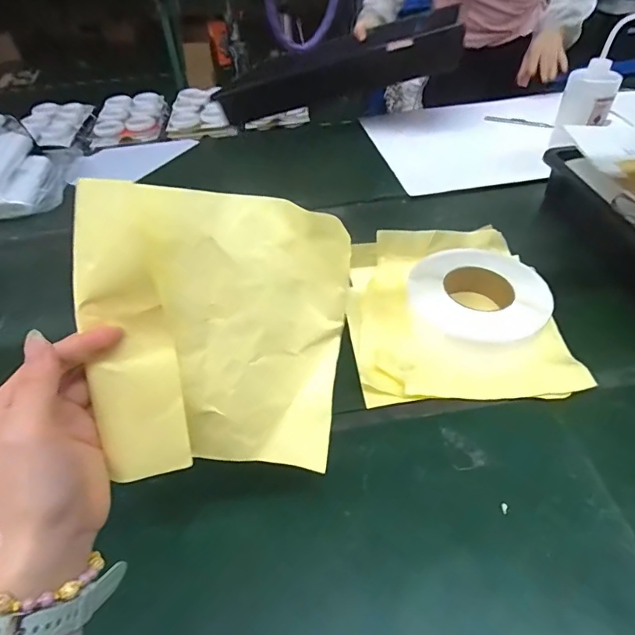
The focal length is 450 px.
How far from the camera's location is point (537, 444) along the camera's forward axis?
42.3 centimetres

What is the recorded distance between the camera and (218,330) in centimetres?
28.5

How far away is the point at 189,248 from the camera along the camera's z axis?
261mm

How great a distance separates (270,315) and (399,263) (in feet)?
1.23

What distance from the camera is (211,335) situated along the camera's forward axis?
0.931 ft

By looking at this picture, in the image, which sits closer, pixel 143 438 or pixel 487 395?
pixel 143 438

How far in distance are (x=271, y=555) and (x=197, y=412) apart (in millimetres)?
160

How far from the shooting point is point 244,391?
30.8 cm

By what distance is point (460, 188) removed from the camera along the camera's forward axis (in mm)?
779

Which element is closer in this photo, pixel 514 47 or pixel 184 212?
pixel 184 212

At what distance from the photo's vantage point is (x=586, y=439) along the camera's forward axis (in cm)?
41.8

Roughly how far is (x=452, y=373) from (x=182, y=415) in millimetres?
298

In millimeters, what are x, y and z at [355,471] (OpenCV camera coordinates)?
(35, 141, 414)

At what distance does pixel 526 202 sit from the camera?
0.73 meters

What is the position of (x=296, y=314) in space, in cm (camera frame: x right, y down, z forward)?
(-1.4, -0.2, 29.9)

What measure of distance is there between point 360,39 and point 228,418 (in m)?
1.15

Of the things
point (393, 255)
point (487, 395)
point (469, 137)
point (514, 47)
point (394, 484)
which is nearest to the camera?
point (394, 484)

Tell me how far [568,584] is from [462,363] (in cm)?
21.2

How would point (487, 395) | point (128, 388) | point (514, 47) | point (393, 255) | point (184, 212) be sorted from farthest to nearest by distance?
point (514, 47), point (393, 255), point (487, 395), point (128, 388), point (184, 212)

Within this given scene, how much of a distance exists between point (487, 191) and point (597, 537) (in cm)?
56.8

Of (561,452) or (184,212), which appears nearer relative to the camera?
(184,212)

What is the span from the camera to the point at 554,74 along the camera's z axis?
3.399ft

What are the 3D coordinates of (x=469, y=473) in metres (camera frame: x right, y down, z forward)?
(0.139, 0.142, 0.412)
